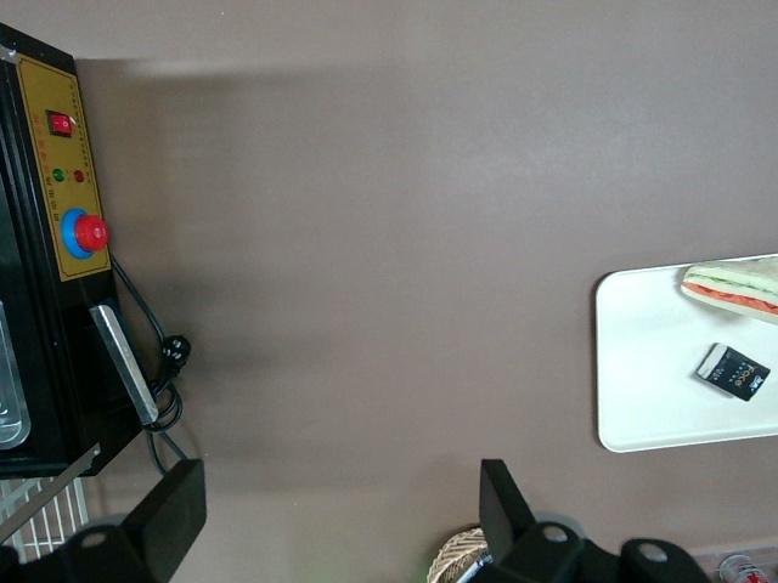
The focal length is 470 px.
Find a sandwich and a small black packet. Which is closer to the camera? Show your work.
Sandwich: at (736, 286), depth ≈ 53.1 cm
Small black packet: at (727, 369), depth ≈ 60.0 cm
Depths: 53.1 < 60.0
Answer: sandwich
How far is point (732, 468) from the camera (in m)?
0.659
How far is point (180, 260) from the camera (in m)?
0.581
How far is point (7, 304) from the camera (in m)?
0.422
